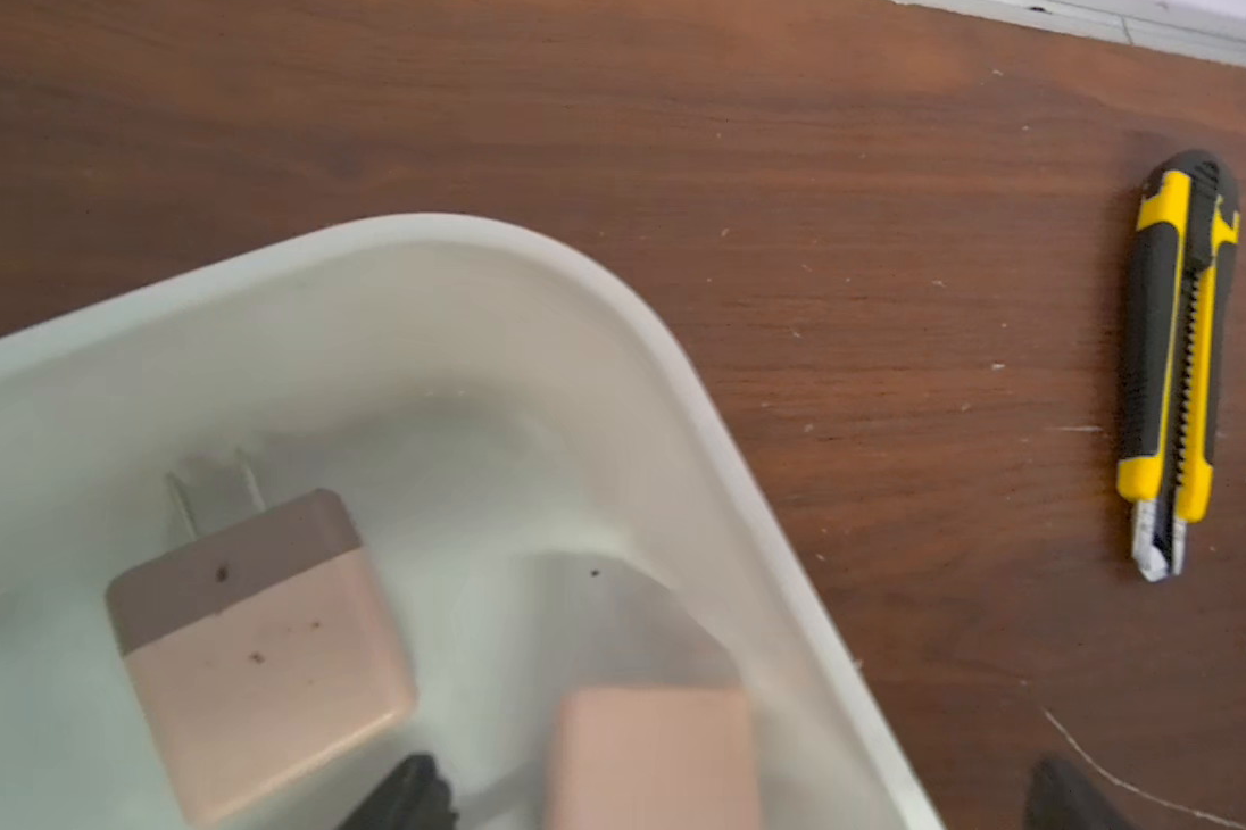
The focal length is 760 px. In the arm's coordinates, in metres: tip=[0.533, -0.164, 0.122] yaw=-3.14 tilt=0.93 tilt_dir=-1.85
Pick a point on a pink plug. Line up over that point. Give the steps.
Pink plug: at (654, 813)
Where the gripper would land: (608, 742)
Error right in the picture ≈ 0.010 m
Error up in the picture ≈ -0.012 m
Picture right, in the arm's axes = (cos(yaw), sin(yaw)) = (cos(-3.14), sin(-3.14)) = (-1.000, -0.002)
Picture up, in the arm's axes = (-sin(yaw), cos(yaw)) = (0.002, -1.000)
Move = error right × picture right + error up × picture up = 0.010 × (-1.000, -0.002) + (-0.012) × (0.002, -1.000) = (-0.010, 0.012) m
Target = tip + move = (0.533, -0.164) + (-0.010, 0.012) = (0.523, -0.152) m
Distance to move = √((-0.010)² + 0.012²) = 0.016 m
Lined up to begin with (within 0.02 m)? 0.016 < 0.02, so yes
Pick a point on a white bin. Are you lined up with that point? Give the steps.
White bin: at (671, 353)
Where the gripper would land: (608, 742)
Error right in the picture ≈ 0.000 m
Error up in the picture ≈ 0.064 m
Picture right, in the arm's axes = (cos(yaw), sin(yaw)) = (cos(-3.14), sin(-3.14)) = (-1.000, -0.002)
Picture up, in the arm's axes = (-sin(yaw), cos(yaw)) = (0.002, -1.000)
Move = error right × picture right + error up × picture up = 0.000 × (-1.000, -0.002) + 0.064 × (0.002, -1.000) = (0.000, -0.064) m
Target = tip + move = (0.533, -0.164) + (0.000, -0.064) = (0.533, -0.228) m
Distance to move = √(0.000² + (-0.064)²) = 0.064 m
Lined up (within 0.02 m)? 0.064 ≥ 0.02, so no
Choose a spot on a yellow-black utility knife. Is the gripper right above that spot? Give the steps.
Yellow-black utility knife: at (1174, 364)
Where the gripper would land: (608, 742)
Error right in the picture ≈ 0.196 m
Error up in the picture ≈ 0.107 m
Picture right, in the arm's axes = (cos(yaw), sin(yaw)) = (cos(-3.14), sin(-3.14)) = (-1.000, -0.002)
Picture up, in the arm's axes = (-sin(yaw), cos(yaw)) = (0.002, -1.000)
Move = error right × picture right + error up × picture up = 0.196 × (-1.000, -0.002) + 0.107 × (0.002, -1.000) = (-0.196, -0.107) m
Target = tip + move = (0.533, -0.164) + (-0.196, -0.107) = (0.337, -0.271) m
Distance to move = √((-0.196)² + (-0.107)²) = 0.223 m
Lined up (within 0.02 m)? 0.223 ≥ 0.02, so no
